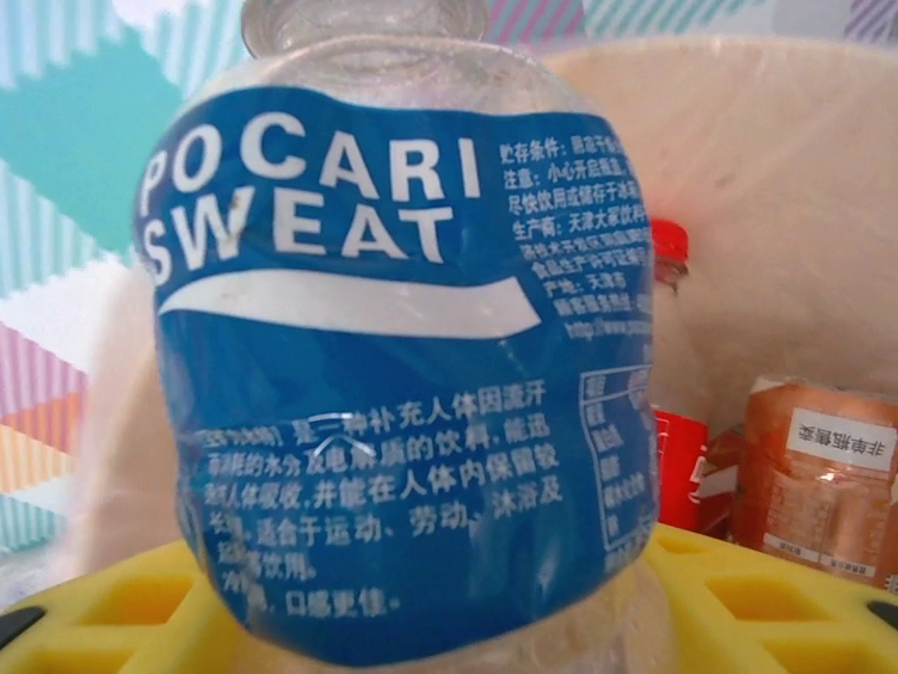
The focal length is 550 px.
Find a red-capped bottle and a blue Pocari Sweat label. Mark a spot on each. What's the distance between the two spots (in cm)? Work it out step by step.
Red-capped bottle: at (674, 435), depth ~ 19.3 cm
Blue Pocari Sweat label: at (400, 379), depth ~ 5.5 cm
Difference in the image plane ~ 9.1 cm
Depth difference = 19.3 - 5.5 = 13.8 cm
Straight-line distance = sqrt(difference in the image plane**2 + depth difference**2) = sqrt(9.1**2 + 13.8**2) = 16.5 cm
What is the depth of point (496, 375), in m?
0.057
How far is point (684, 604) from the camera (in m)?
0.063
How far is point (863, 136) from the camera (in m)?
0.162
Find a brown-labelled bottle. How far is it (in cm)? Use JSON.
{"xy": [821, 478], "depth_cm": 17.5}
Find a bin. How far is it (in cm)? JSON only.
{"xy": [786, 169], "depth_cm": 18.6}
